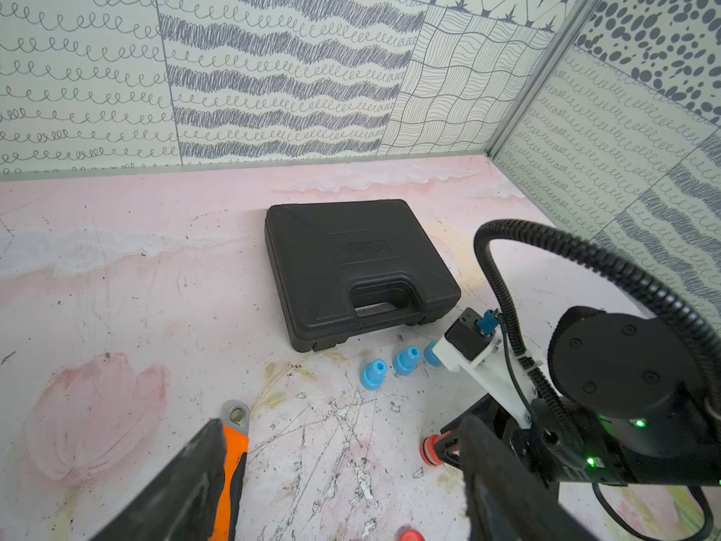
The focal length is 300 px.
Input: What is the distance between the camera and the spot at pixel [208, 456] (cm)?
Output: 8.2
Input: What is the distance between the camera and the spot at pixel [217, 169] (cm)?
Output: 52.5
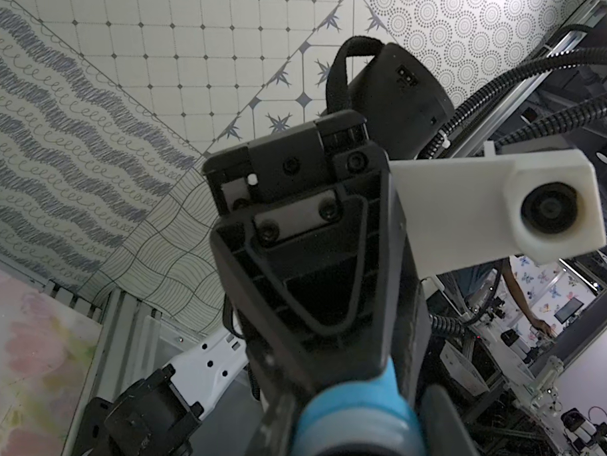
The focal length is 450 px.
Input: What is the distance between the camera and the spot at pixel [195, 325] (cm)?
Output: 88.0
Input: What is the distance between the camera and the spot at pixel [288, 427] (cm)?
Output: 8.7
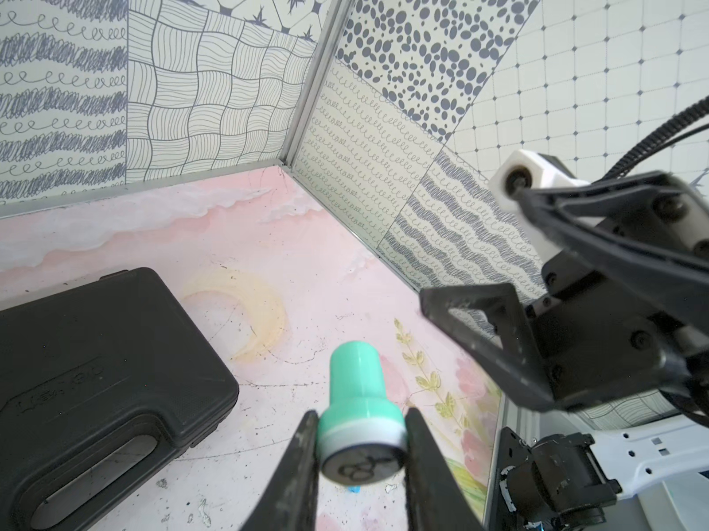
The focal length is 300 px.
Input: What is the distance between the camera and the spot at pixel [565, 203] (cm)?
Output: 10.8
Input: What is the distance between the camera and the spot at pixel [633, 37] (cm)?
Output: 42.6
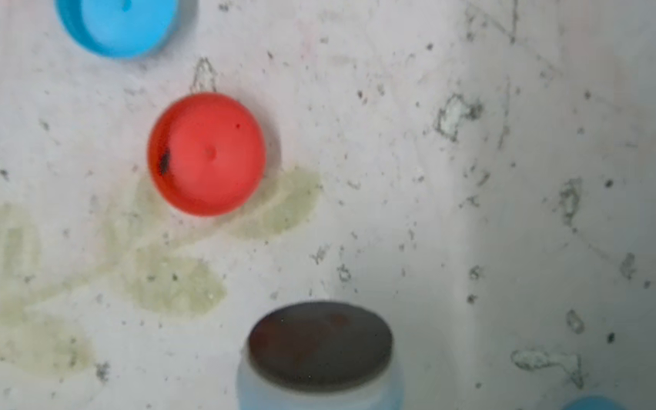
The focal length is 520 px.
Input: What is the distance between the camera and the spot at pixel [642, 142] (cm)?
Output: 14.2
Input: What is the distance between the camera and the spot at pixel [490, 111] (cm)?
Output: 13.4
